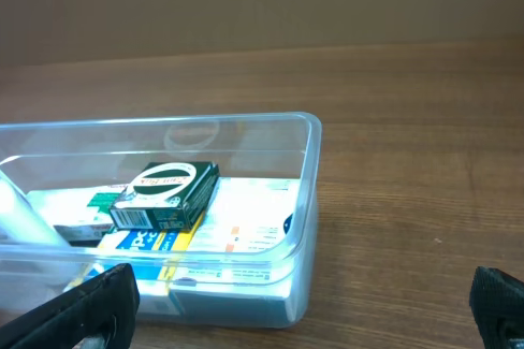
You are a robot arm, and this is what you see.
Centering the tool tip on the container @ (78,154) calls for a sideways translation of 8.6 in left.
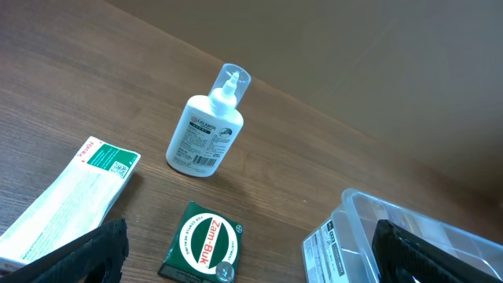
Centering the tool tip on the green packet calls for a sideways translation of 1.6 in left.
